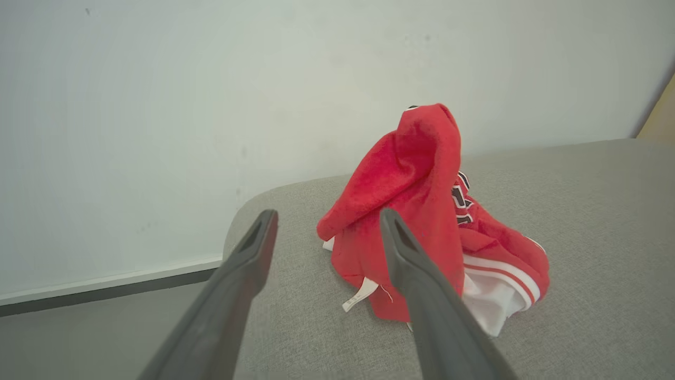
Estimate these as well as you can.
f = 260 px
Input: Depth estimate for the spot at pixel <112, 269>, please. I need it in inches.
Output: It's roughly 23.4 inches from the lens.
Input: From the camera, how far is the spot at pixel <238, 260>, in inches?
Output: The depth is 3.2 inches.
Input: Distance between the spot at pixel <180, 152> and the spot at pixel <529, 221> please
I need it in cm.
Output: My estimate is 58.2 centimeters.
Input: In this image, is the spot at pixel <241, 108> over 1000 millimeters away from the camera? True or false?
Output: False.
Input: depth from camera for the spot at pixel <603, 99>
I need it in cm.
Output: Somewhere near 63.6 centimeters.
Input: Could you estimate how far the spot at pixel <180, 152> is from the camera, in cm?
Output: 48.7 centimeters or so.
